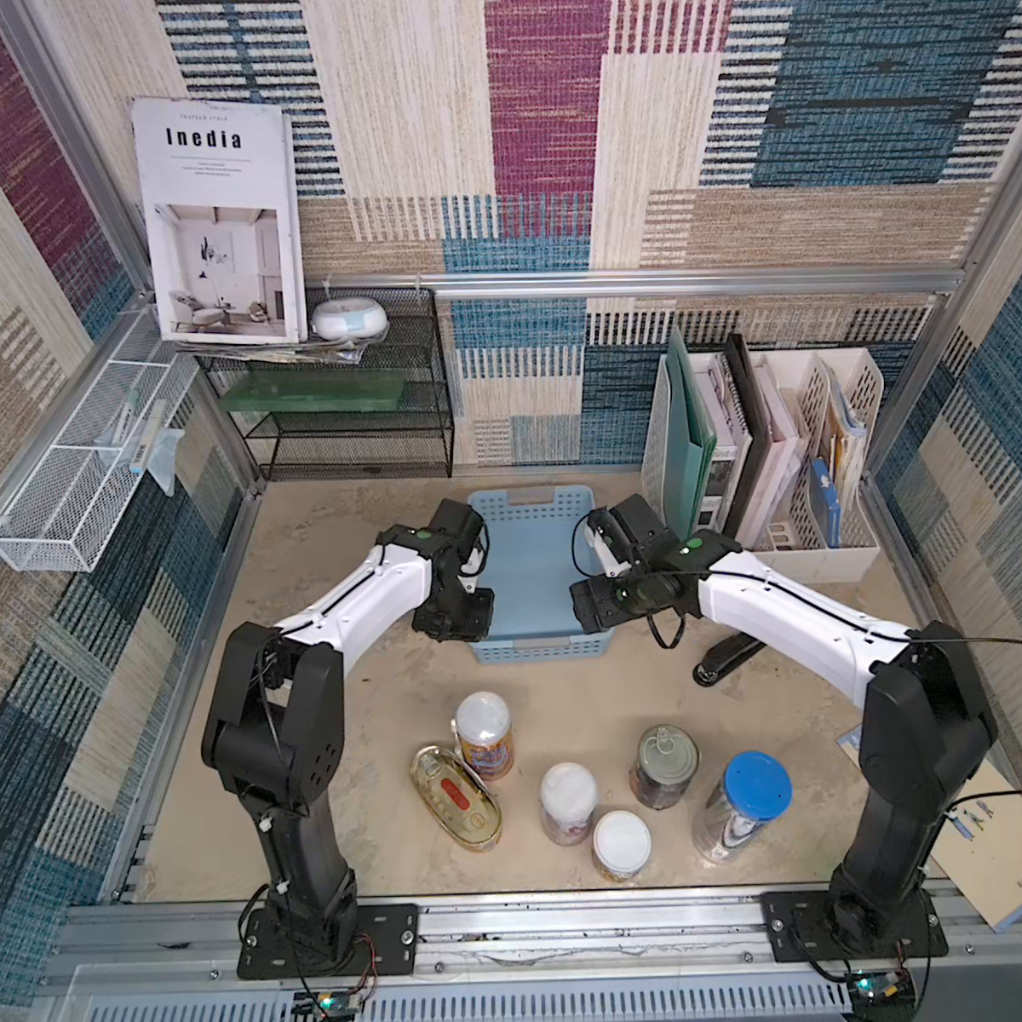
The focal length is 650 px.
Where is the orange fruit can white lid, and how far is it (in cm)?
(622, 839), 75.9 cm
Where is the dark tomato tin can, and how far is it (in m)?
(668, 759), 0.784 m
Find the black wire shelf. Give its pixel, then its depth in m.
(370, 396), 0.963 m
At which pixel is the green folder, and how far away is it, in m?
(690, 443), 0.831 m
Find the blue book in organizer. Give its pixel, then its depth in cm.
(820, 469), 97.6 cm
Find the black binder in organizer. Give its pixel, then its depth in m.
(740, 357), 0.939 m
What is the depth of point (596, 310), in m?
1.02
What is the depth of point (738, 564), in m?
0.62
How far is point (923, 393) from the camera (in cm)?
110.7
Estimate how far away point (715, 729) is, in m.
0.91
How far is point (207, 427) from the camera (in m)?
1.12
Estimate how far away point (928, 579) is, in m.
1.11
